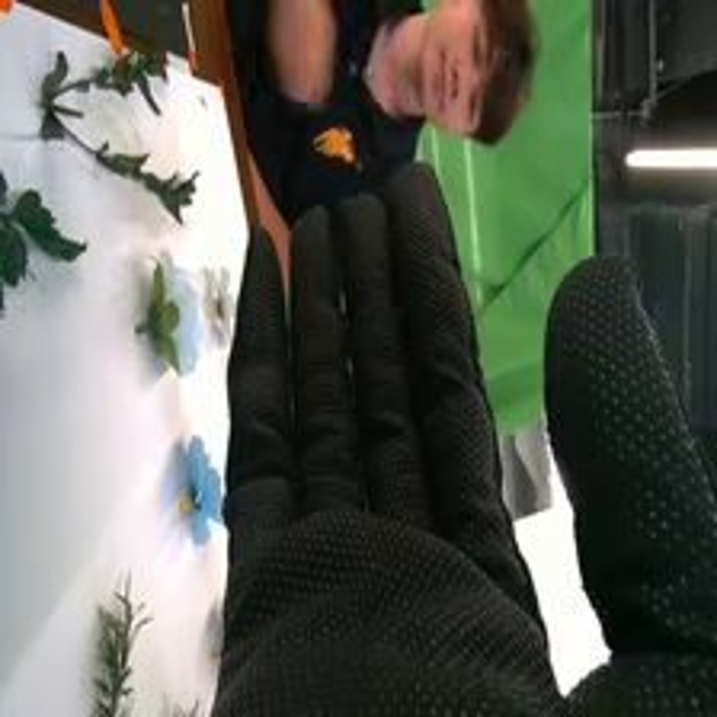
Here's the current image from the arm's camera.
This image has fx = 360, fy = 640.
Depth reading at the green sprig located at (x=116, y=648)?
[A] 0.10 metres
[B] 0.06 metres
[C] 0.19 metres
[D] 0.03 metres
C

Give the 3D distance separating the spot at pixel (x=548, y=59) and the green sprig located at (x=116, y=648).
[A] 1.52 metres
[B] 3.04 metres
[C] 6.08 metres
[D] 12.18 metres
A

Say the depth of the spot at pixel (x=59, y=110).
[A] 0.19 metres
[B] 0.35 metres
A

